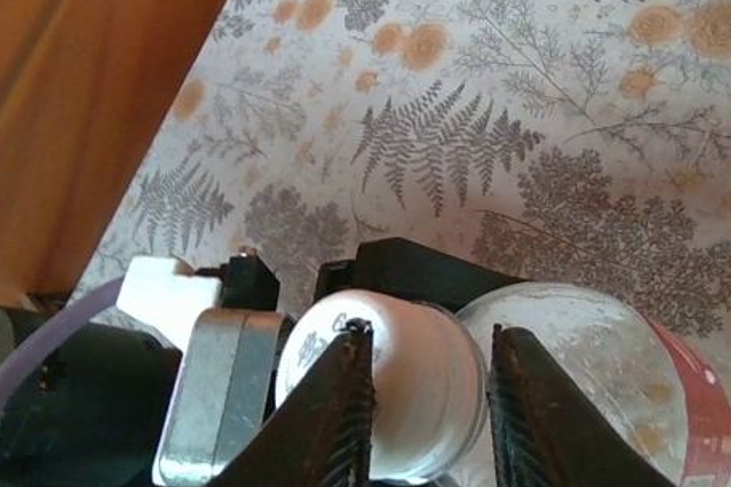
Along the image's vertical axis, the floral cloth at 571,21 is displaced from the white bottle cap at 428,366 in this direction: up.
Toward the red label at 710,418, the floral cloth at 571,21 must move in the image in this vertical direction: down.
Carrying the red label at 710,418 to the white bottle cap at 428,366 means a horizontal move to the left in the frame.
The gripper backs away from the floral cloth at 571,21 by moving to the left.
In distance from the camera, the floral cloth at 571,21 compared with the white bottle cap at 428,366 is farther.
